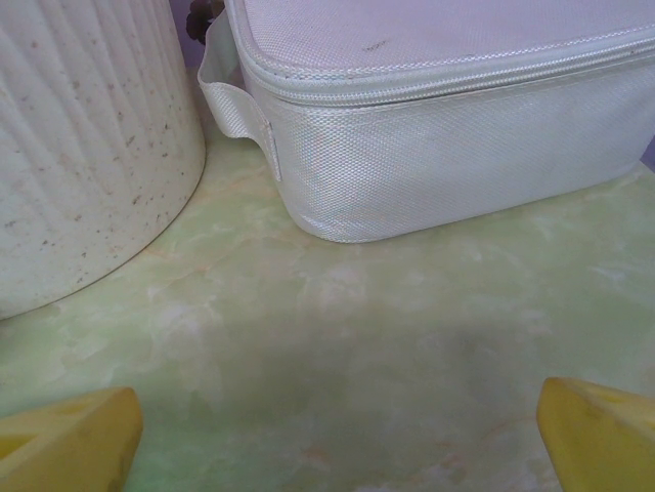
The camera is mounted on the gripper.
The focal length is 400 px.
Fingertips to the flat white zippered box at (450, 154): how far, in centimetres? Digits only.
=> 12.6
